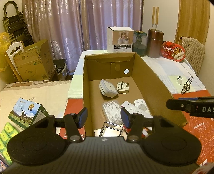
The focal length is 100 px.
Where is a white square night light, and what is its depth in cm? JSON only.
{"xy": [108, 88], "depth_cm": 34.3}
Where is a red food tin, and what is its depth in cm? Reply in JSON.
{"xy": [173, 51], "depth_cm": 57.4}
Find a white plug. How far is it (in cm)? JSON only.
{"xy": [122, 87], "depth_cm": 38.7}
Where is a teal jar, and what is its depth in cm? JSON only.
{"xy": [139, 43], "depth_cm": 55.9}
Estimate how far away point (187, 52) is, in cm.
61.3
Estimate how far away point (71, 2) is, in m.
0.99
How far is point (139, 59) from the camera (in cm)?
36.6
